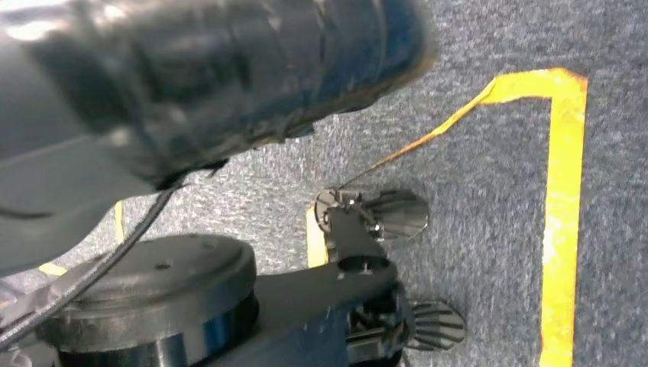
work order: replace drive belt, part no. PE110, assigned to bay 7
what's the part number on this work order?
the part number is PE110.
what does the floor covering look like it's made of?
it looks like a woven or short-pile carpet fabric.
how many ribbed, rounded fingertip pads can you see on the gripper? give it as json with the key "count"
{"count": 2}
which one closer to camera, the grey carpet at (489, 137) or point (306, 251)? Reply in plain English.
When the grey carpet at (489, 137) and point (306, 251) are compared by distance to the camera, the closer is the grey carpet at (489, 137).
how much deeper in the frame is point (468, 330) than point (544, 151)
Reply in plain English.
In this image, point (468, 330) is behind point (544, 151) by roughly 4.9 cm.
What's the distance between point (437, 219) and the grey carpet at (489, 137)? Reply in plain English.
The distance separating point (437, 219) and the grey carpet at (489, 137) is roughly 9.7 cm.
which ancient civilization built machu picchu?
machu picchu was built by the inca.
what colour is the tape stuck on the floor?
the tape is yellow.
